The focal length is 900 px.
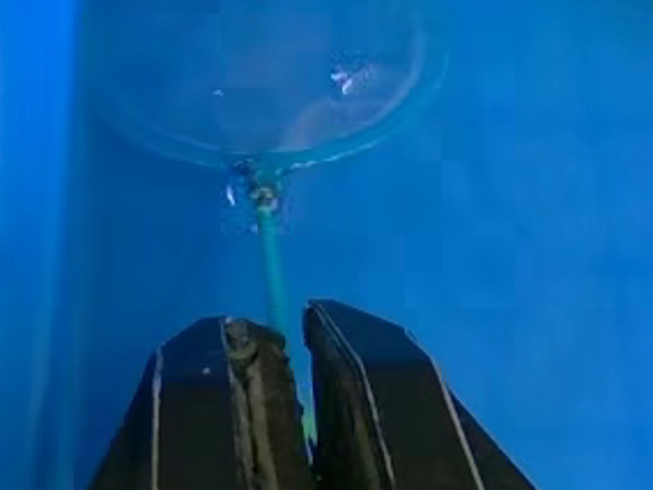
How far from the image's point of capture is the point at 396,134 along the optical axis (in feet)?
0.586

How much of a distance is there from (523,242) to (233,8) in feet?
0.239

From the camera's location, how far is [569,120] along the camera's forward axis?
0.191 m

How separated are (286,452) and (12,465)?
2.6cm

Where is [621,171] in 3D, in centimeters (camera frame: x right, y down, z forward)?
(6.0, -1.5, 19.1)

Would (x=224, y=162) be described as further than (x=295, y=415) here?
Yes

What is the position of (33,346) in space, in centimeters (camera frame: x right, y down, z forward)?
(-2.7, 0.9, 8.1)

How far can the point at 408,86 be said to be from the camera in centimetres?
18.3

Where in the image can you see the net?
(263,65)

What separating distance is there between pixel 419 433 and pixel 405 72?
0.125 metres

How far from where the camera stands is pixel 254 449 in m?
0.069

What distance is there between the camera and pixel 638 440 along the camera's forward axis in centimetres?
17.5

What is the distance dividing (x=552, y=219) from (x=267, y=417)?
0.404ft

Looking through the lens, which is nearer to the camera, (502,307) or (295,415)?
(295,415)

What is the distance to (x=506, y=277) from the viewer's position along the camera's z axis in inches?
6.97

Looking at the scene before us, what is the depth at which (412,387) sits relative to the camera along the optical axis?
0.073 metres

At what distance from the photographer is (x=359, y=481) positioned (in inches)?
2.63
